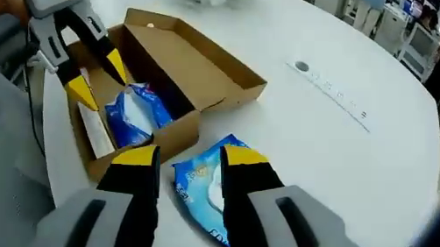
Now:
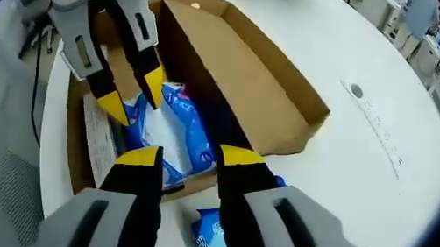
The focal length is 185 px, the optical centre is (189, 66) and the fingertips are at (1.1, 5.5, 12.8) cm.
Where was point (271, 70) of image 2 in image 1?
[213, 61]
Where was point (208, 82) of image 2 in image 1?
[163, 76]
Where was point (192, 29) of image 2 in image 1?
[149, 43]
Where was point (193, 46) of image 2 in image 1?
[149, 54]
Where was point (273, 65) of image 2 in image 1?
[214, 57]
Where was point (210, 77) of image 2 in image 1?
[165, 73]
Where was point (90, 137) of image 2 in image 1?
[87, 125]
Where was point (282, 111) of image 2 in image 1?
[224, 86]
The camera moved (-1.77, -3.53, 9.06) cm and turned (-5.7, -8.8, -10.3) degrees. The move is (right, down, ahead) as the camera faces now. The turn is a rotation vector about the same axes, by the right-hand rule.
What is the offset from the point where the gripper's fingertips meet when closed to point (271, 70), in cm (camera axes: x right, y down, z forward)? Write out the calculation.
Match in image 1: (213, 61)
Lens distortion: too large to triangulate
Depth by eye ≈ 28.9 cm
Right of the camera ≈ 13.7 cm
Down from the camera ≈ 0.7 cm
Offset = (right, down, depth) - fingertips = (13.7, 0.7, 28.9) - (1.1, 5.5, 12.8) = (12.6, -4.8, 16.1) cm
Between the fingers? no
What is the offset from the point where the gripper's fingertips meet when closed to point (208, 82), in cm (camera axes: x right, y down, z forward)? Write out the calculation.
Match in image 1: (163, 76)
Lens distortion: small
Corrected for the turn = (163, 76) rotated by (5.7, 8.8, 10.3) degrees = (192, 55)
Disparity in y = 55 - 82 = -27 px
Pixels from centre = 55 - 66 = -11 px
Depth = (focal length * move down - pixels from centre * move ahead) / disparity = (185 * (-3.53) - (-11) * 9.06) / (-27) = (-653.05 - (-99.66)) / (-27) = -553.39 / (-27) = 20.5 cm
Right of the camera = (x - centre x) * depth / focal length = (208 - 189) * 20.5 / 185 = 2.1 cm
Down from the camera = (y - centre y) * depth / focal length = (82 - 66) * 20.5 / 185 = 1.8 cm
Offset = (right, down, depth) - fingertips = (2.1, 1.8, 20.5) - (1.1, 5.5, 12.8) = (1.0, -3.7, 7.7) cm
Between the fingers? no
